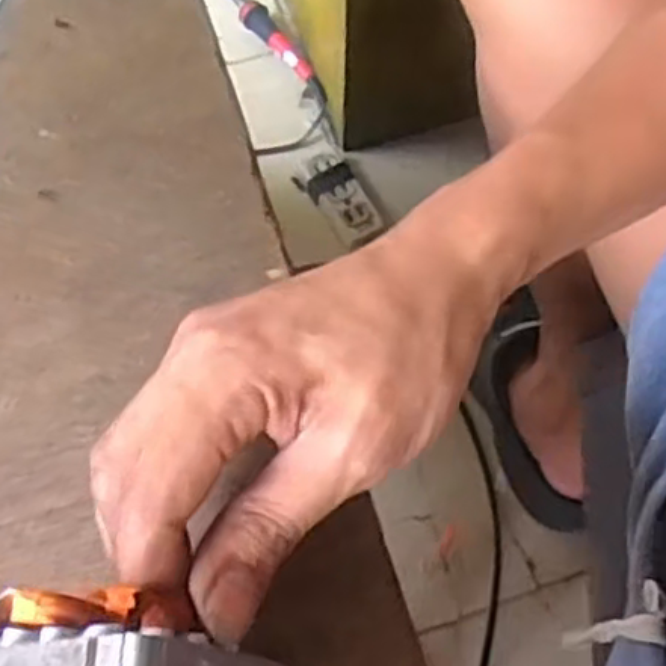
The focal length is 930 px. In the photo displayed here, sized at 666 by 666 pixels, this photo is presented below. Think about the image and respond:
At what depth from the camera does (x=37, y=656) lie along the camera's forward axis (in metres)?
0.224

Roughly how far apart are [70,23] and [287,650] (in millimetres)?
277

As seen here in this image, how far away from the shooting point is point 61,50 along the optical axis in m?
0.400

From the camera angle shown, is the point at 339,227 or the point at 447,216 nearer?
the point at 447,216

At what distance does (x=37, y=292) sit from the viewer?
0.355 metres

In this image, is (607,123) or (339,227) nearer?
(607,123)

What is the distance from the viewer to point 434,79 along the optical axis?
2.918 ft

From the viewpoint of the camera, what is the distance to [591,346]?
626mm

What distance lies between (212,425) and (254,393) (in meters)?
0.014

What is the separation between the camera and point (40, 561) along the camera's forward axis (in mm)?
315

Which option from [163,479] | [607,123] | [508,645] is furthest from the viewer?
[508,645]

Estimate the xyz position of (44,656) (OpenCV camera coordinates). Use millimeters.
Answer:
(-66, 73, 223)

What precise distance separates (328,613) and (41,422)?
11.9cm

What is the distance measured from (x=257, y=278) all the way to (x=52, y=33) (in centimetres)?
15.2

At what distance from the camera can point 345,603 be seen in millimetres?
312

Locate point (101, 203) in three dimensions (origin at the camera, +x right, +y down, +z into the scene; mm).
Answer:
(-92, -52, 372)

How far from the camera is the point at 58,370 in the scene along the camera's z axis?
0.341 meters

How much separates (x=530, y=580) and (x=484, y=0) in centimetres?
50.7

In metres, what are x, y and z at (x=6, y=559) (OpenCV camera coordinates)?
(-0.106, 0.073, 0.315)

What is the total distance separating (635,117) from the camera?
31.0 cm

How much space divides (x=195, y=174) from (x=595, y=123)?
0.527ft

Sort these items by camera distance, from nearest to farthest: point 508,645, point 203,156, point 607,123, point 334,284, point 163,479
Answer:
point 163,479, point 334,284, point 607,123, point 203,156, point 508,645
